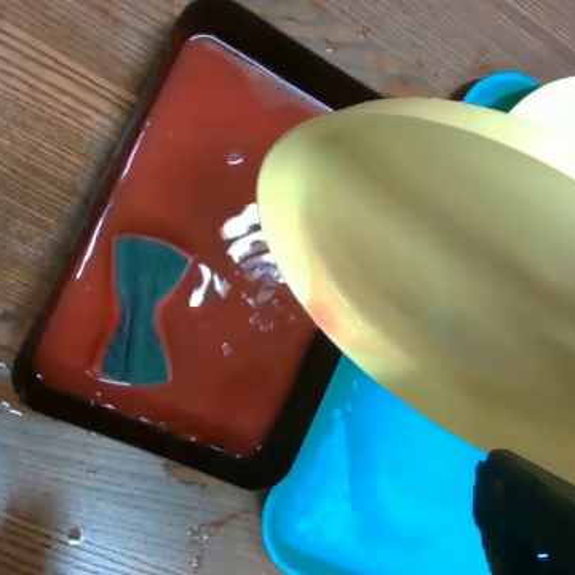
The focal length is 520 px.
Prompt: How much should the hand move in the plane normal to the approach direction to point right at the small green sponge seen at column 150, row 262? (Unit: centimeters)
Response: left: 5.0 cm, down: 6.4 cm

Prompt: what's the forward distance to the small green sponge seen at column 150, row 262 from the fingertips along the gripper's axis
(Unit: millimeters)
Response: 247 mm

